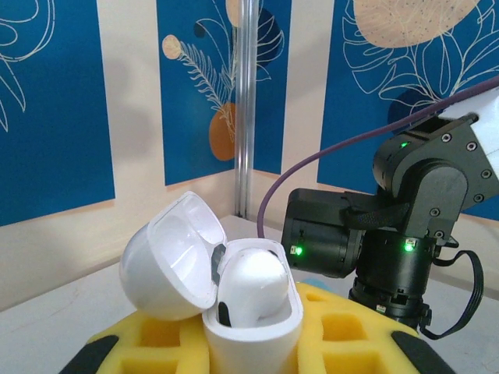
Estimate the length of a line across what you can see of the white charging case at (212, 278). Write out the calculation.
True size ≈ 3.6 cm
Edges: (147, 224), (294, 347)
Apparent size = √((294 - 147)² + (347 - 224)²) = 192 px
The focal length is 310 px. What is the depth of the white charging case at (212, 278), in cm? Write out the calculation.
Depth = focal length × true size / apparent size = 310 × 3.6 / 192 = 5.8 cm
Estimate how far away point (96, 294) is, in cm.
52.9
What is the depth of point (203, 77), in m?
0.76
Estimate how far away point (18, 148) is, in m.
0.48
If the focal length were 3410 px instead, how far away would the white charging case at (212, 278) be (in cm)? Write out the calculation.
Depth = focal length × true size / apparent size = 3410 × 3.6 / 192 = 63.9 cm
